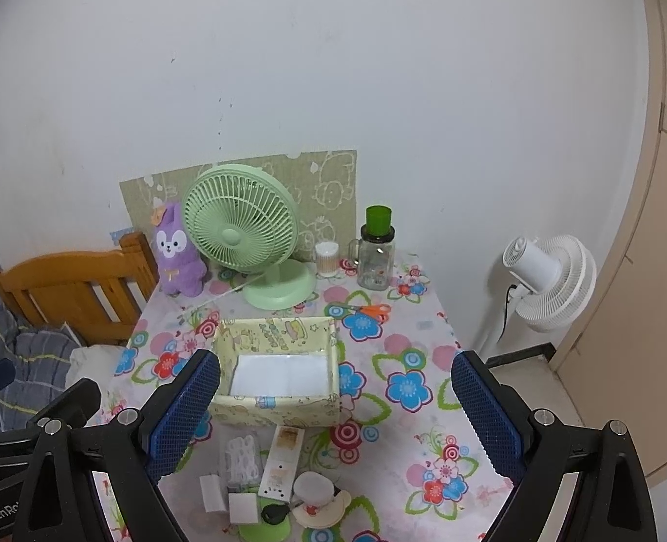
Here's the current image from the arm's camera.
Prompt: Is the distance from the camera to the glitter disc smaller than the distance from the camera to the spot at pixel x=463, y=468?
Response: not found

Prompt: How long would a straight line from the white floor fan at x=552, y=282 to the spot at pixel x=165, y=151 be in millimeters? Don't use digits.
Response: one thousand twenty-five millimetres

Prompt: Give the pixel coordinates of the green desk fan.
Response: x=244, y=229

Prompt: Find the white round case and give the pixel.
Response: x=314, y=490

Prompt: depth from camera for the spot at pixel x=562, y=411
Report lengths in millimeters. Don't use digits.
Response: one thousand three millimetres

